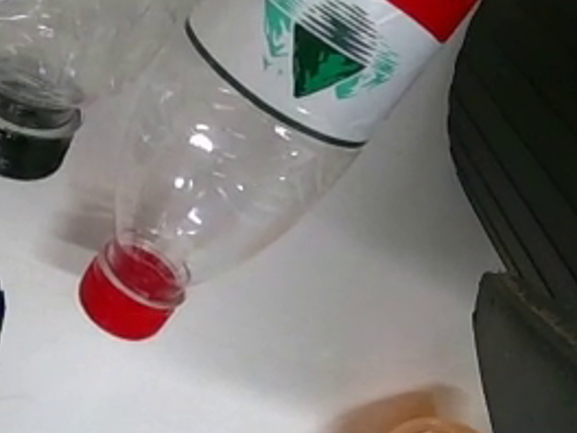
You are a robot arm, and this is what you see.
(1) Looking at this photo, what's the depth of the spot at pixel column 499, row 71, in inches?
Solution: 10.7 in
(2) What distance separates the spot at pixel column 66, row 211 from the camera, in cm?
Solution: 29.8 cm
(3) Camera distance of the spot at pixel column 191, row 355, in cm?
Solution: 35.9 cm
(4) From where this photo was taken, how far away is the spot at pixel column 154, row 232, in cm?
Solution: 26.3 cm
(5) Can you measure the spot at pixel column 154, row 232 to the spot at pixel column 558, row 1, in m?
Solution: 0.140 m
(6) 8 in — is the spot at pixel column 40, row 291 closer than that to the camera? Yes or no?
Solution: no
